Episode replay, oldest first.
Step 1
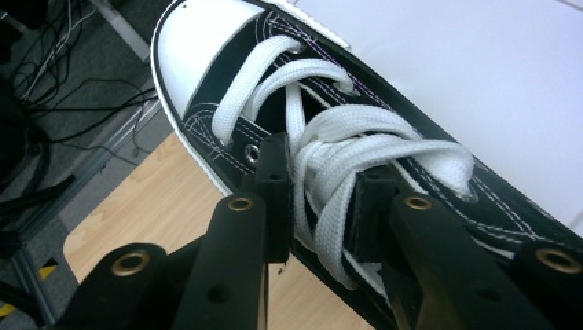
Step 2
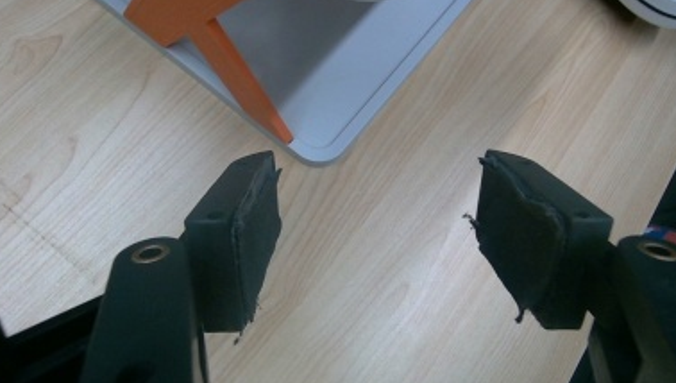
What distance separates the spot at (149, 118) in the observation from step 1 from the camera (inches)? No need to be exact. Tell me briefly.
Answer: 54 inches, roughly.
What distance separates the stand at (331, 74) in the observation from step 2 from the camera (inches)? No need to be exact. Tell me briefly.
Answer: About 11 inches.
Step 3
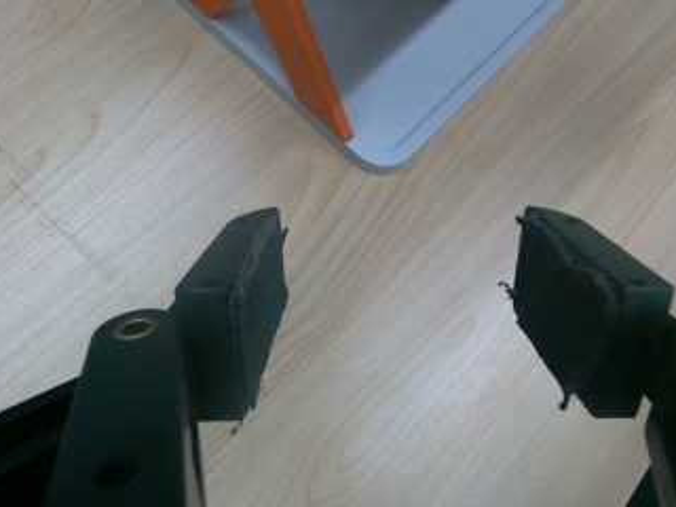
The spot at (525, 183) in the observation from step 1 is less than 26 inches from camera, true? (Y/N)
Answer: Y.
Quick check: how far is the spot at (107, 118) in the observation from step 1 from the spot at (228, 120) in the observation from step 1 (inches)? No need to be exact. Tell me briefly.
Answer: 61 inches
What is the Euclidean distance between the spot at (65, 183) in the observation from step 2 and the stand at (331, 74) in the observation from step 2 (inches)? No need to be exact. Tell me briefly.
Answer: Approximately 7 inches.
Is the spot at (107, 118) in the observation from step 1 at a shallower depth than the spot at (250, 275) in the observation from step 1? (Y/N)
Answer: N.
